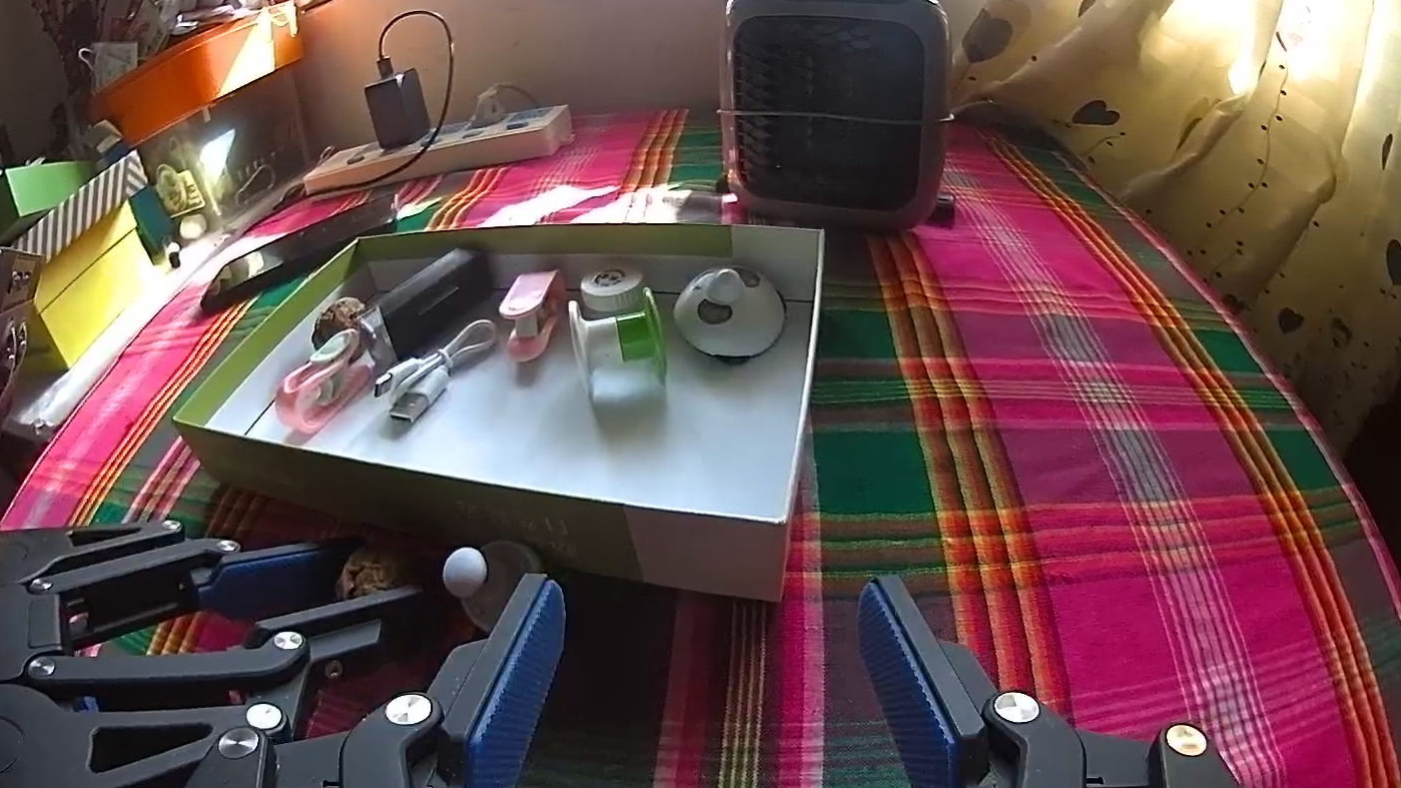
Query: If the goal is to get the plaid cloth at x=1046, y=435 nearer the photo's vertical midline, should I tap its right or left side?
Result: right
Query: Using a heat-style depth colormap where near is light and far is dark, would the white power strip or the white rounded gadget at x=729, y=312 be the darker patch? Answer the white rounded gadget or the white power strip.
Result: the white power strip
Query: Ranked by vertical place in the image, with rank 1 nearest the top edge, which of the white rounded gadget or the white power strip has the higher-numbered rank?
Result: the white rounded gadget
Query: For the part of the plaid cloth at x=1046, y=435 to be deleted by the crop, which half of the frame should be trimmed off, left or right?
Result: right
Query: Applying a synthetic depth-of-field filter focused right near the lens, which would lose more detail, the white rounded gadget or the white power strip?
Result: the white power strip
